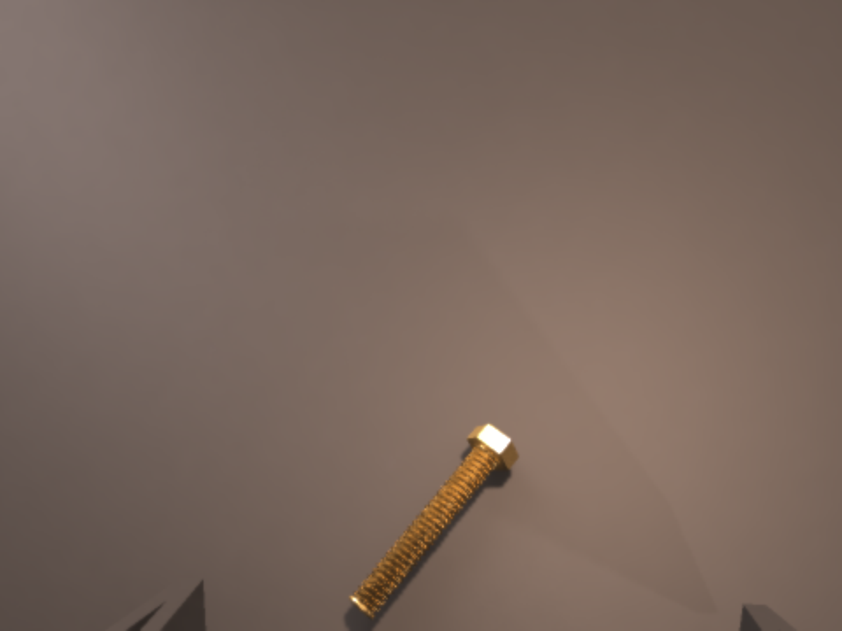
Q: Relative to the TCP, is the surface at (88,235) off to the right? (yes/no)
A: no
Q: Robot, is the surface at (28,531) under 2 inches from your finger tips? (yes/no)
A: no
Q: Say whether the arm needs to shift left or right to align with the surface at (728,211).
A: right
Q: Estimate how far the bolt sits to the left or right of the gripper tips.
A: left 0.3 inches
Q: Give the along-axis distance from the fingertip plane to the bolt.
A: 0.5 inches
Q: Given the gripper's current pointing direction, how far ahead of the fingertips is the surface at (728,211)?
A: 3.3 inches
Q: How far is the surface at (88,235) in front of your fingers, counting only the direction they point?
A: 2.6 inches
